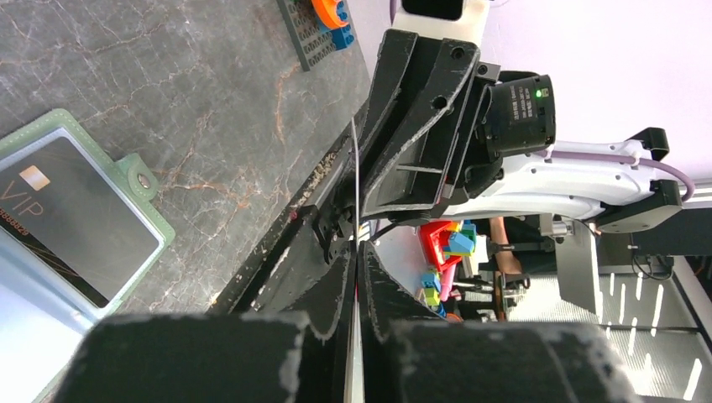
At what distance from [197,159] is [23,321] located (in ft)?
0.50

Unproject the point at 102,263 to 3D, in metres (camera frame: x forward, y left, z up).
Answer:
(0.209, 0.150, -0.035)

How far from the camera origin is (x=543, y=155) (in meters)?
0.37

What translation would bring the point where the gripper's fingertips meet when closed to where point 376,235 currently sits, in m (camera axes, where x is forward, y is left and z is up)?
(0.443, -0.026, -0.034)

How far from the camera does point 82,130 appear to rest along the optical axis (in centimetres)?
21.1

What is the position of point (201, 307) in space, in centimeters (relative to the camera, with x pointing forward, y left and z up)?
(28.2, 12.5, -8.1)

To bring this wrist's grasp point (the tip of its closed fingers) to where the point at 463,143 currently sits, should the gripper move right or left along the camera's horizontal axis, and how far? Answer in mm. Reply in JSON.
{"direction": "right", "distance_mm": 68}

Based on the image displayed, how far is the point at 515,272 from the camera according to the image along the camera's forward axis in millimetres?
1569

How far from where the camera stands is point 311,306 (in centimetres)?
8.1

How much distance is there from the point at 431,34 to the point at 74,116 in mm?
221

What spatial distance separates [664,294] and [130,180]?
5.67 metres

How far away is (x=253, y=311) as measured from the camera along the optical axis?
1.093 ft

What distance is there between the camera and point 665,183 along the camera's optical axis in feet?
1.25

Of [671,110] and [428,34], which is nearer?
[428,34]

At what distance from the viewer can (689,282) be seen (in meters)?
4.11

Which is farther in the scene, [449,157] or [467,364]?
[449,157]

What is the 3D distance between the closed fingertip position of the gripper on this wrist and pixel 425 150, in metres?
0.10

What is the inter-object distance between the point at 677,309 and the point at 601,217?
16.368 feet

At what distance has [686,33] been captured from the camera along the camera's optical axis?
55.6cm

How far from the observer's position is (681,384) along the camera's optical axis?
3.47 m

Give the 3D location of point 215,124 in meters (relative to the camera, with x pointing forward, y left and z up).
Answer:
(0.312, 0.126, 0.068)

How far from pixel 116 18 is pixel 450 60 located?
0.725 feet

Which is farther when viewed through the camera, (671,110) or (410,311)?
(671,110)

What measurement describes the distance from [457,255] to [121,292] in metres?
0.80

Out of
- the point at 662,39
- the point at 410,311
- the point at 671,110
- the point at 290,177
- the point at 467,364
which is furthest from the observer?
the point at 671,110

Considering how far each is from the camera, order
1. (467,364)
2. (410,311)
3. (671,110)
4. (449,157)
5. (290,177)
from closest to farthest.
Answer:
1. (467,364)
2. (410,311)
3. (449,157)
4. (290,177)
5. (671,110)

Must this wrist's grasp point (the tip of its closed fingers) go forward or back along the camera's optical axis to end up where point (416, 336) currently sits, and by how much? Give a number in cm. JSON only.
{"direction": "back", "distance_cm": 11.7}
